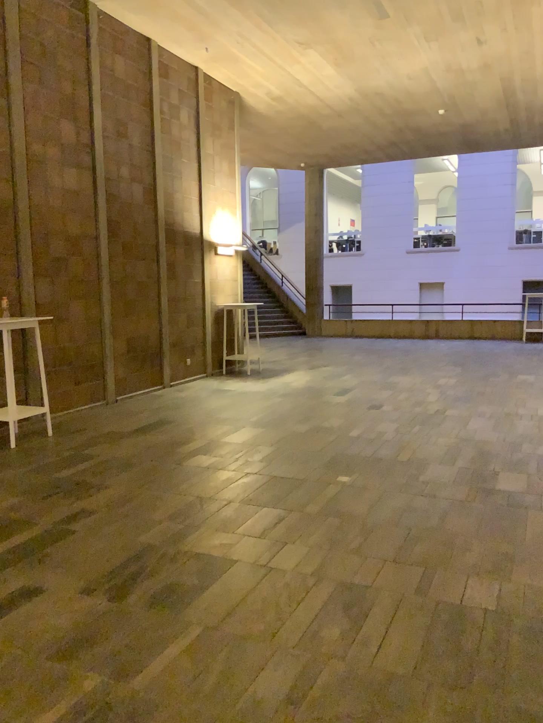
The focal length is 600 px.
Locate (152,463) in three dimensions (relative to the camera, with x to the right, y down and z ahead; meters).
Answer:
(-0.95, 0.89, 4.88)

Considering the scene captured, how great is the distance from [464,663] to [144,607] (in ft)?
4.51

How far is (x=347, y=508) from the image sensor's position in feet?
12.7

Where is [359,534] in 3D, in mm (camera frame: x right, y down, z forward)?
(513, 1043, 3475)

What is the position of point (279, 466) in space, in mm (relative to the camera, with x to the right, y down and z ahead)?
(76, 891, 4758)

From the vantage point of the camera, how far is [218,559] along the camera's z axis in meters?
3.19

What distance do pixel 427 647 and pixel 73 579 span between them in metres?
1.71

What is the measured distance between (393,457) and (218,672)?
9.45 feet

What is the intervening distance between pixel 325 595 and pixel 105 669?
1.03 metres

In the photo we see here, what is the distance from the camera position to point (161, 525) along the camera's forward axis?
3641mm

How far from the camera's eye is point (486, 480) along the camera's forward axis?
4277 mm

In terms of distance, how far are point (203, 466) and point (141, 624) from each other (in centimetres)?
223

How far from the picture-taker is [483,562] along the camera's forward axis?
311 centimetres

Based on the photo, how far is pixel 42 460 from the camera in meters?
4.93

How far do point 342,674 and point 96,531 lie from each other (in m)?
1.88

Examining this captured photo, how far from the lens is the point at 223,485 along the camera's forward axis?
434cm

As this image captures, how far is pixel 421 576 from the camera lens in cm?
297

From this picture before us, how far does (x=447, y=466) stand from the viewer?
460cm
